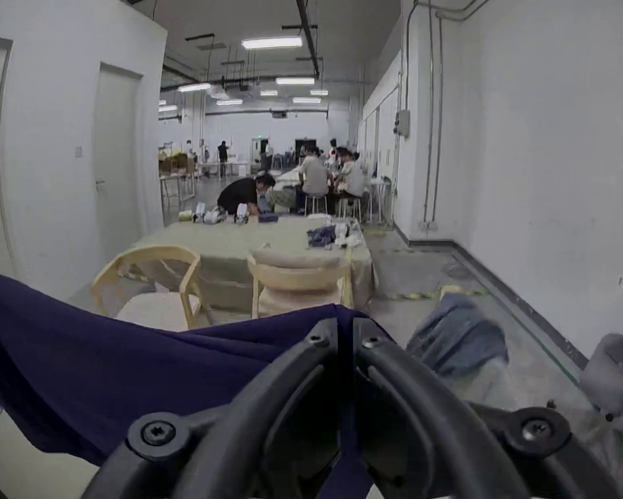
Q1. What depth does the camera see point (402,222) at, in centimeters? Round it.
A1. 354

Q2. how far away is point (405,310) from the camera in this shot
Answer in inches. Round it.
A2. 82

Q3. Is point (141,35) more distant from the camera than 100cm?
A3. yes

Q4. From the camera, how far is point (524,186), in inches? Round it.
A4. 63

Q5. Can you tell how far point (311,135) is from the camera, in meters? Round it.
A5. 5.67

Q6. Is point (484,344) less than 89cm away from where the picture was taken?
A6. yes

